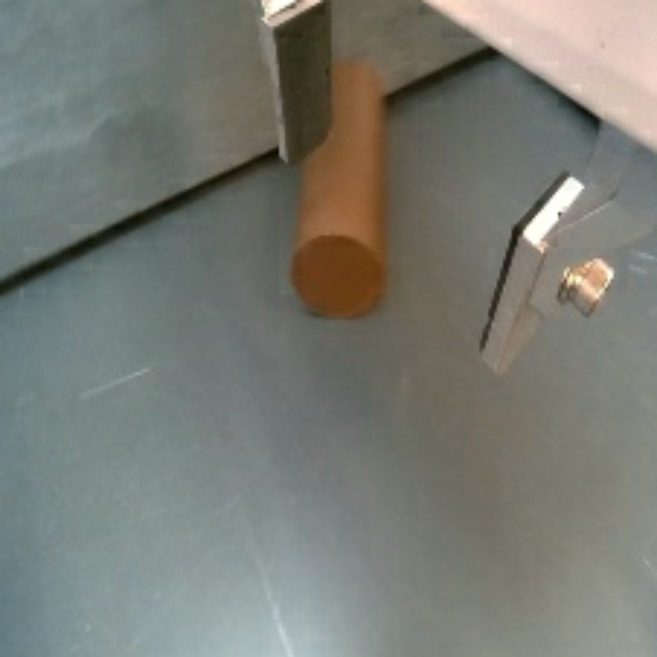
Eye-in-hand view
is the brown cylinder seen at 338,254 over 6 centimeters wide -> No.
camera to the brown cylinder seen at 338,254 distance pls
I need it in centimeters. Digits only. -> 18.6
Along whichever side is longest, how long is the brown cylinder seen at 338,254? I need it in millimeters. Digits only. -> 120
